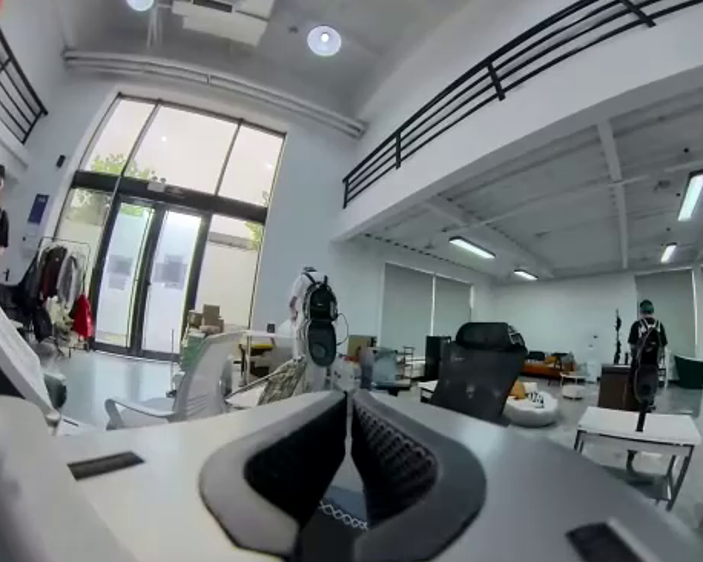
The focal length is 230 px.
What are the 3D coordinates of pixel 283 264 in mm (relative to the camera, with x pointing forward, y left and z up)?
(3926, 1177, 277)

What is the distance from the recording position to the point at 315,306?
2.40 metres

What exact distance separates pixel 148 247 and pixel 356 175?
12.711 feet

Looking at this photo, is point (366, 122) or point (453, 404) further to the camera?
point (366, 122)

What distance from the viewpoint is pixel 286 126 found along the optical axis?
4.09 metres

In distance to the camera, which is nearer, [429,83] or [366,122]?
[429,83]

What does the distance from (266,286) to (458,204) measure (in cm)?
322.5

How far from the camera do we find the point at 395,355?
4099 millimetres

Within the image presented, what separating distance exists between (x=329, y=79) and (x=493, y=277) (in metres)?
7.01

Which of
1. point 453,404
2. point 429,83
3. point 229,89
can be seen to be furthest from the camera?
point 229,89

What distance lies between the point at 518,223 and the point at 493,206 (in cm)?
75.0

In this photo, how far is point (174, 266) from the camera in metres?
3.28

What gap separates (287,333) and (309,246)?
184.4 centimetres

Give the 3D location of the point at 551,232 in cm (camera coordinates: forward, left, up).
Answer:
(321.6, -341.1, 81.7)

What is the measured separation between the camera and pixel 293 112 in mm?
4021

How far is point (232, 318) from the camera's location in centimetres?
367.3

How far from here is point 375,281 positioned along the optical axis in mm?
4736

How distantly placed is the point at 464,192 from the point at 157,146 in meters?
5.16

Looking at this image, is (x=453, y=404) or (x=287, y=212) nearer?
(x=453, y=404)

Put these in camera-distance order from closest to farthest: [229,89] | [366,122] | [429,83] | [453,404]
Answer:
[453,404] < [429,83] < [229,89] < [366,122]

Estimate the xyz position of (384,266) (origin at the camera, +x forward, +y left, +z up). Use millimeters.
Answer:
(4879, -695, 308)

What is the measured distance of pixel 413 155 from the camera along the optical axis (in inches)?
106.10

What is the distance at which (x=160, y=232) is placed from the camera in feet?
10.45
